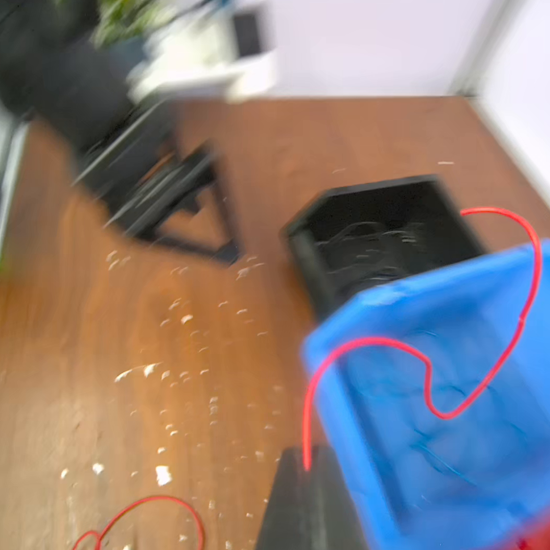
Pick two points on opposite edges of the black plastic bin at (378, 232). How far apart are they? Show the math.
Real size ≈ 18.3 cm
Edges: (296, 266), (451, 203)
Size in pixels = √((451 - 296)² + (266 - 203)²) = 167 px
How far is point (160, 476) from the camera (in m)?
0.276
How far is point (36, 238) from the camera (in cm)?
36.9
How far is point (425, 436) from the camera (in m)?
0.325
